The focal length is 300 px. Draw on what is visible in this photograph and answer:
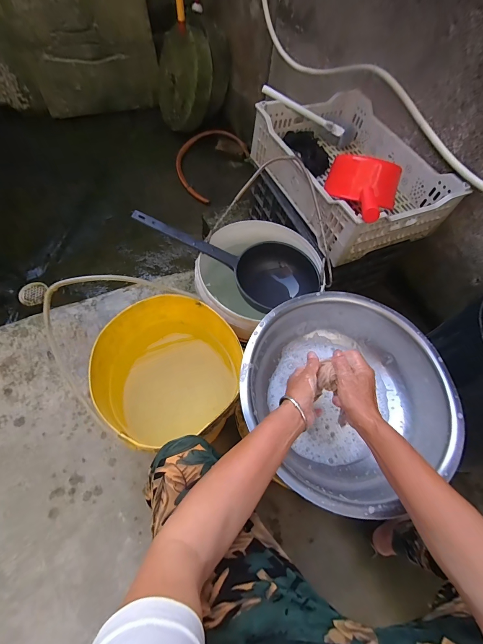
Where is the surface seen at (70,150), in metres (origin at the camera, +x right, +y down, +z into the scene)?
(-0.994, -0.994, 1.725)

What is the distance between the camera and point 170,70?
1.66 meters

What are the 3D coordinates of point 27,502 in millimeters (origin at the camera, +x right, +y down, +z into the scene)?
(-532, 449, 741)

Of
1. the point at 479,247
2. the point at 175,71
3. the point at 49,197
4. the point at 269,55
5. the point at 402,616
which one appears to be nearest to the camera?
the point at 402,616

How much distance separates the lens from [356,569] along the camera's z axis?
744mm

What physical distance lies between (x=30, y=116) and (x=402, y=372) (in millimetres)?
2332

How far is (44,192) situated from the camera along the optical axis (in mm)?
1445

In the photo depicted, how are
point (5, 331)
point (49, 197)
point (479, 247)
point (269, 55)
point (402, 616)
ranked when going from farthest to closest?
point (49, 197) → point (269, 55) → point (5, 331) → point (479, 247) → point (402, 616)

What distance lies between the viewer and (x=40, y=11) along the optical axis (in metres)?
1.46

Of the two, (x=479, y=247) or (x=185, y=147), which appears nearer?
(x=479, y=247)

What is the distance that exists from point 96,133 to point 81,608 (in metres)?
2.15

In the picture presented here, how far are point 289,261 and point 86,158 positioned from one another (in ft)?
5.24

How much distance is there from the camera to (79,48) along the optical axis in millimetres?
1585

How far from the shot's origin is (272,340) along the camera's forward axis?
572 mm

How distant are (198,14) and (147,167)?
88.9 centimetres

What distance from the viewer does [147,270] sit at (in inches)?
53.10

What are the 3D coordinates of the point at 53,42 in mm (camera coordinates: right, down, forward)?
(-980, -1454, 1549)

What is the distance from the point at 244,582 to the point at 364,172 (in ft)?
2.74

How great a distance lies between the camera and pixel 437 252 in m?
0.95

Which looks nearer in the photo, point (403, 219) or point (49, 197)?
point (403, 219)

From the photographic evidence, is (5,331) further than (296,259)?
Yes

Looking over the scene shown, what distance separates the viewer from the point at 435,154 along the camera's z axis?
2.790 ft

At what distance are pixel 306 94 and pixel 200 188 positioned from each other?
2.097ft
